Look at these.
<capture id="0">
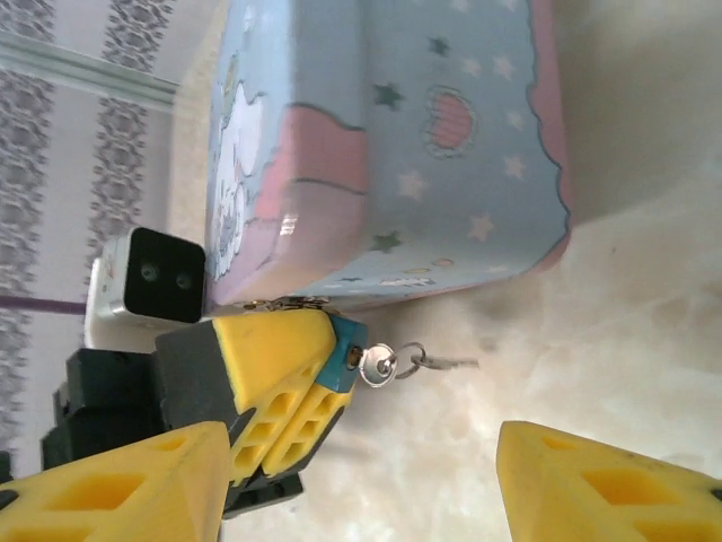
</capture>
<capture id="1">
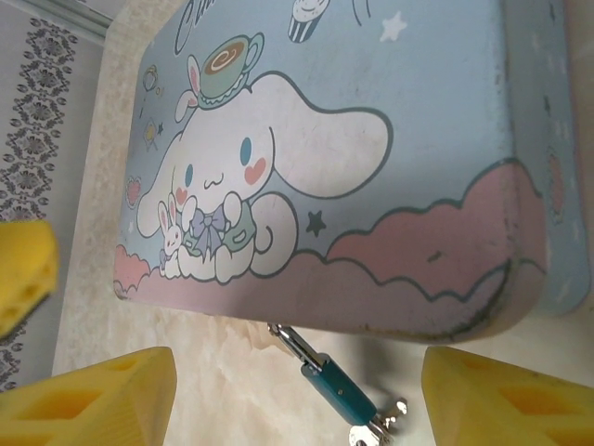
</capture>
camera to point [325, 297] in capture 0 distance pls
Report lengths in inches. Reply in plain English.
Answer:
The z-distance from the camera to point [325, 297] in capture 0 is 5.9 inches.
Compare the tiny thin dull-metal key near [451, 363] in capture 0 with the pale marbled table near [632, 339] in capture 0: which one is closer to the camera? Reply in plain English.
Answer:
Checking the tiny thin dull-metal key near [451, 363] in capture 0 against the pale marbled table near [632, 339] in capture 0, the one with less depth is the pale marbled table.
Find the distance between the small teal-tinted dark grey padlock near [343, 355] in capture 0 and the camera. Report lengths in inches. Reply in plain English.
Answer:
The image puts the small teal-tinted dark grey padlock near [343, 355] in capture 0 at a depth of 5.8 inches.
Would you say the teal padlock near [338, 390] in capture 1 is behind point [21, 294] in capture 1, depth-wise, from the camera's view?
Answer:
no
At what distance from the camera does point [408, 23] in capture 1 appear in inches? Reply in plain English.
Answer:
Measured from the camera, point [408, 23] in capture 1 is 2.6 inches away.
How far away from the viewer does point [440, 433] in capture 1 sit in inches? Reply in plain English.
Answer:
The estimated depth of point [440, 433] in capture 1 from the camera is 3.3 inches.
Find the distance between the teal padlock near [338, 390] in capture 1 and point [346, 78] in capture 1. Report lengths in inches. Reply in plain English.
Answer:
The distance separating the teal padlock near [338, 390] in capture 1 and point [346, 78] in capture 1 is roughly 4.0 inches.
